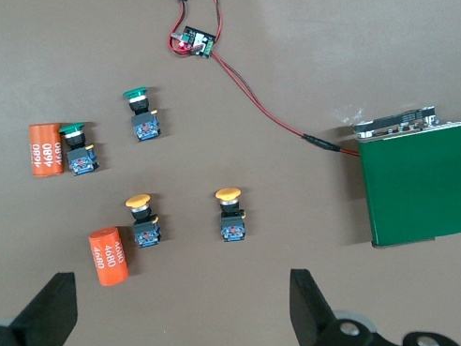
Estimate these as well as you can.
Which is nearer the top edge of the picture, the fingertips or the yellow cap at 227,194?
The yellow cap at 227,194.
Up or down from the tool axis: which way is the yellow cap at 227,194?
Down.
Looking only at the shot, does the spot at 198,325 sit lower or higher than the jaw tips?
Lower.
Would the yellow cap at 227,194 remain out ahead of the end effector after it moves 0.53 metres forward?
Nope.
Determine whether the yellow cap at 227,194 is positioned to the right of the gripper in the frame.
Yep.
